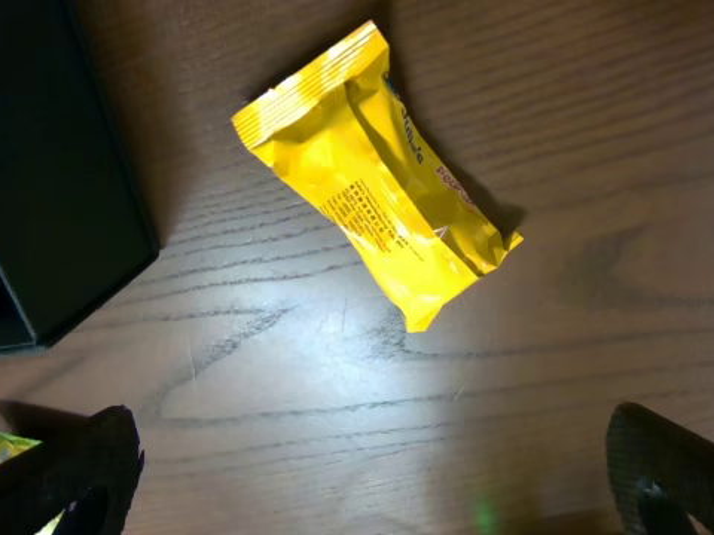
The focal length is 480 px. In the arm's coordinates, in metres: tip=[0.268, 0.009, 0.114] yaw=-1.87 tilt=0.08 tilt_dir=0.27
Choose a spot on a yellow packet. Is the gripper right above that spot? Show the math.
Yellow packet: at (327, 128)
Spot straight below the gripper: (376, 263)
Gap right in the picture ≈ -0.018 m
Gap up in the picture ≈ 0.051 m
Picture right, in the arm's axes = (cos(yaw), sin(yaw)) = (cos(-1.87), sin(-1.87)) = (-0.295, -0.956)
Picture up, in the arm's axes = (-sin(yaw), cos(yaw)) = (0.956, -0.295)
Move = gap right * picture right + gap up * picture up = -0.018 * (-0.295, -0.956) + 0.051 * (0.956, -0.295) = (0.054, 0.002) m
Target = tip + move = (0.268, 0.009) + (0.054, 0.002) = (0.322, 0.011) m
Distance to move = sqrt(0.054^2 + 0.002^2) = 0.054 m
Lined up (within 0.02 m)? 0.054 >= 0.02, so no
